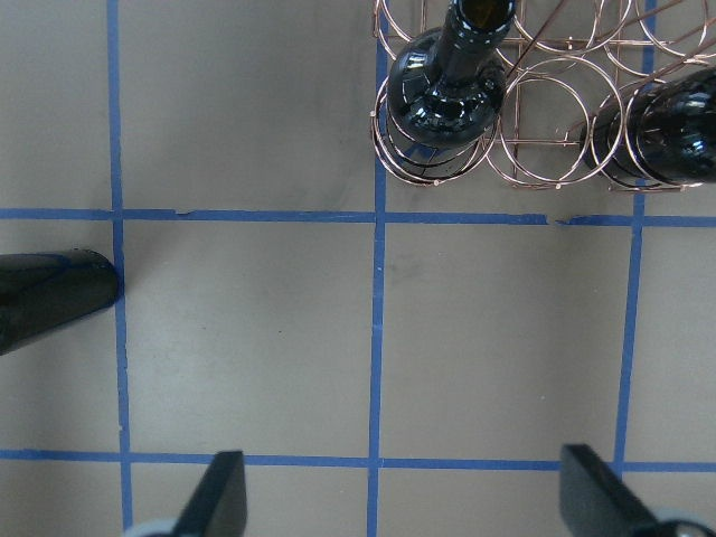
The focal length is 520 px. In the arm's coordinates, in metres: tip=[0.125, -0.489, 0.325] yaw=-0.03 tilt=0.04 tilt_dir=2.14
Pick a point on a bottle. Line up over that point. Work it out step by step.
Bottle: at (672, 116)
Where the gripper would land: (381, 308)
Error right in the picture ≈ 0.175 m
Error up in the picture ≈ 0.137 m
Picture right, in the arm's axes = (cos(yaw), sin(yaw)) = (cos(-0.03), sin(-0.03)) = (1.000, -0.030)
Picture up, in the arm's axes = (-sin(yaw), cos(yaw)) = (0.030, 1.000)
Move = error right × picture right + error up × picture up = 0.175 × (1.000, -0.030) + 0.137 × (0.030, 1.000) = (0.179, 0.132) m
Goal = tip + move = (0.125, -0.489) + (0.179, 0.132) = (0.304, -0.357) m
Length of the move = √(0.179² + 0.132²) = 0.222 m
Lined up already (within 0.02 m)? 0.222 ≥ 0.02, so no
